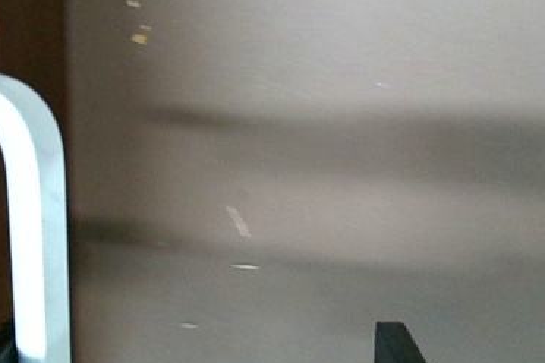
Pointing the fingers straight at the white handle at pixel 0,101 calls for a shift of 4.4 centimetres left and 6.9 centimetres up.
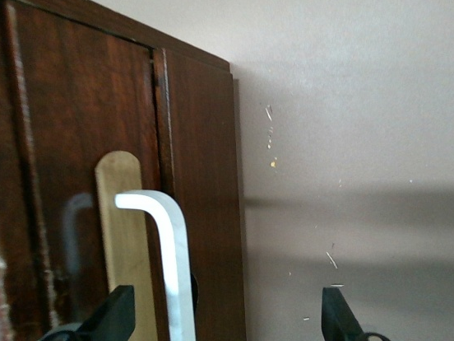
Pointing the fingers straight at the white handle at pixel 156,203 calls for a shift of 3.3 centimetres left and 4.9 centimetres up.
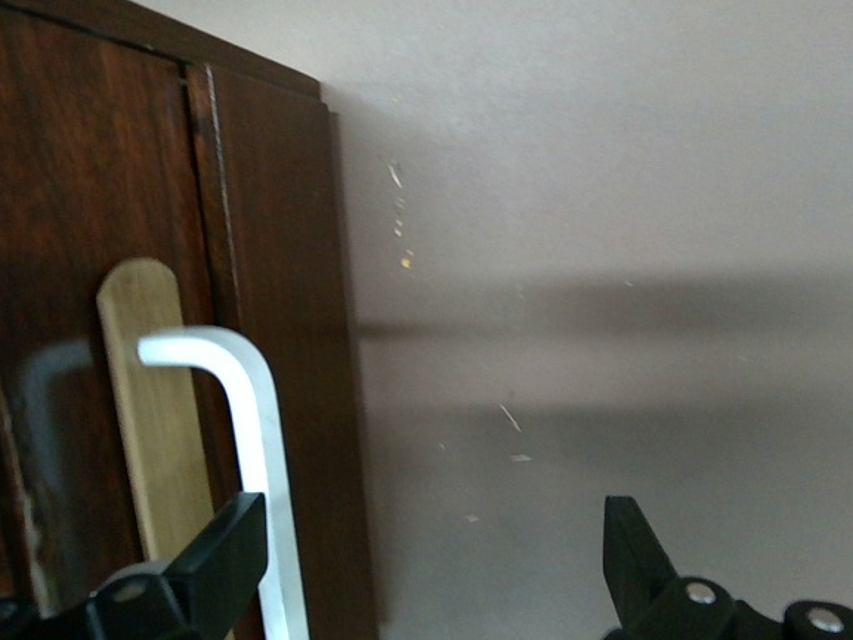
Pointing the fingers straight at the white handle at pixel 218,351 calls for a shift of 5.8 centimetres left and 4.7 centimetres up.
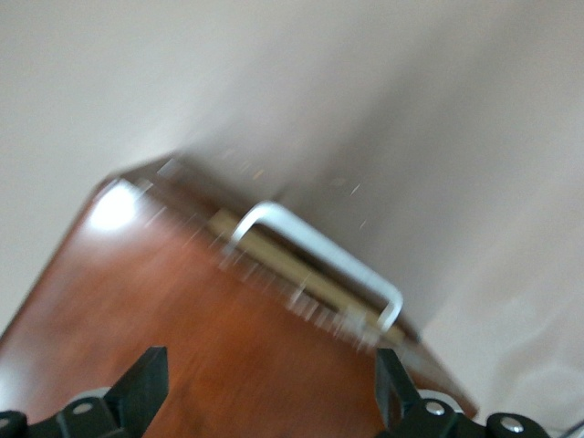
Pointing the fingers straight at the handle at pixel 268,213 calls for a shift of 1.1 centimetres left and 5.9 centimetres up.
